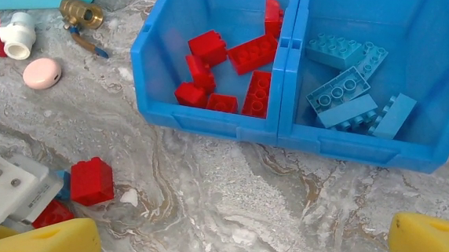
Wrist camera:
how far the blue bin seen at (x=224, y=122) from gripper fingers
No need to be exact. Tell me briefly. Around 0.22 m to the blue bin seen at (x=224, y=122).
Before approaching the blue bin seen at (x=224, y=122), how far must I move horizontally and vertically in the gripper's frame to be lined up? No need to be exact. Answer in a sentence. In the gripper's frame, pointing the fingers straight at the blue bin seen at (x=224, y=122) calls for a shift of 0.02 m left and 0.07 m down.
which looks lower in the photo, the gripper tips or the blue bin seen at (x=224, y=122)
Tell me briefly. In the photo, the gripper tips appear lower than the blue bin seen at (x=224, y=122).
